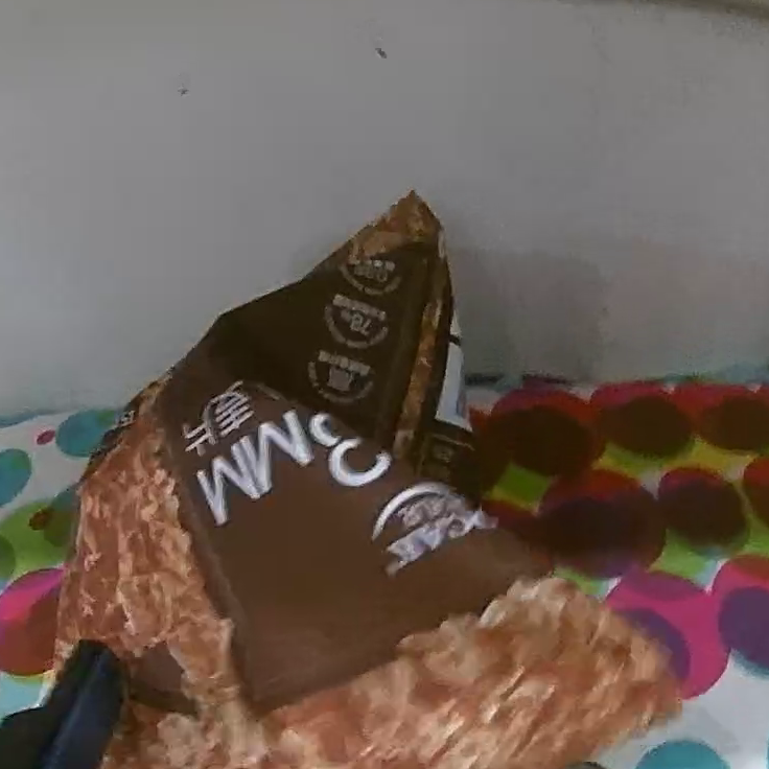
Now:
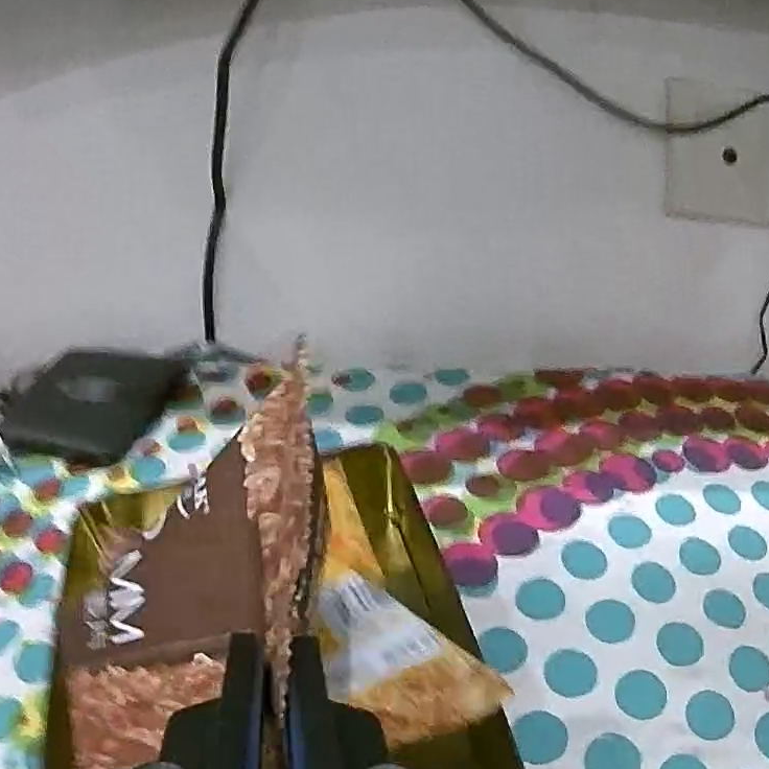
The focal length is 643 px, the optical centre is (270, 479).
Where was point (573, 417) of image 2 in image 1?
hidden
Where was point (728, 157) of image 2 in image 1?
out of view
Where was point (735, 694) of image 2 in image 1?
out of view
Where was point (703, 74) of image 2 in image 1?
out of view
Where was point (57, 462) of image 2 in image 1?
out of view
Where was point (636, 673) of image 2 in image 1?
out of view
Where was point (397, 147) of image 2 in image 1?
out of view
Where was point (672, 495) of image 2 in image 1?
out of view
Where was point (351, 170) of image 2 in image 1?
out of view
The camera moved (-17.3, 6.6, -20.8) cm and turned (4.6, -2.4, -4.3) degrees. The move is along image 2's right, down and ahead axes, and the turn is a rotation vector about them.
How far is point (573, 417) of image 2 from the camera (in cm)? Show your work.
Same point in image 1: hidden, so can't triangulate
Depth ≈ 36.8 cm
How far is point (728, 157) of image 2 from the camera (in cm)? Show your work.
Same point in image 1: out of view, so can't triangulate
Depth ≈ 27.5 cm
